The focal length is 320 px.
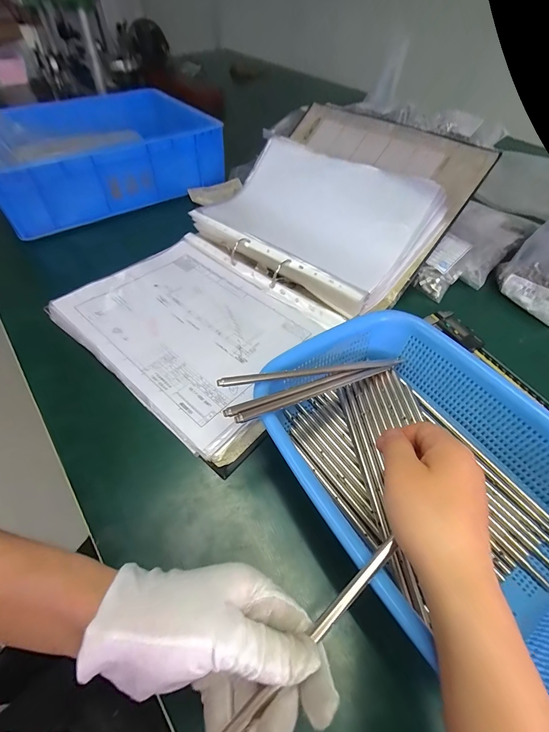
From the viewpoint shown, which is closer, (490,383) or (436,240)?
(490,383)

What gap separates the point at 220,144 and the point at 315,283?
1.315 feet

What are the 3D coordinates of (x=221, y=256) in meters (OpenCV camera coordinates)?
(-0.080, -0.165, 0.483)

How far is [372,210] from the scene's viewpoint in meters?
0.49

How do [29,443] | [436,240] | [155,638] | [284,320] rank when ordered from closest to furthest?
[155,638]
[284,320]
[436,240]
[29,443]

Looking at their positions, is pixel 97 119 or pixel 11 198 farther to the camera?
pixel 97 119

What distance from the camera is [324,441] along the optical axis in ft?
1.07

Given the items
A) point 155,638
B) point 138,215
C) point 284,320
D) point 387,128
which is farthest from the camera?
point 138,215

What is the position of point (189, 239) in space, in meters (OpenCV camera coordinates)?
(-0.131, -0.197, 0.499)

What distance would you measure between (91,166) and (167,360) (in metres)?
0.37

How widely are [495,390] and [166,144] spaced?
24.02 inches

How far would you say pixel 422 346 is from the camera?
345 mm

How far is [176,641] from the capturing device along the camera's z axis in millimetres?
151

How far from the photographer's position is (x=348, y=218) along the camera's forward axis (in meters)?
0.50

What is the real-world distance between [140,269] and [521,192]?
775 millimetres

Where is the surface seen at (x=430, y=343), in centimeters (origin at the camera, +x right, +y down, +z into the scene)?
(16.5, -2.4, 34.0)

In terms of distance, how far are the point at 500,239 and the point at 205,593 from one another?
56.3cm

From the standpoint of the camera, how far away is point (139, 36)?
937 mm

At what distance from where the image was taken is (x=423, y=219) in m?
0.45

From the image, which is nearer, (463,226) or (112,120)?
(463,226)

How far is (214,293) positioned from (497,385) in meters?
0.35

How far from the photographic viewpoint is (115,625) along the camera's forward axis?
156 mm

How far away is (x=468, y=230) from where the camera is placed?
0.49 metres
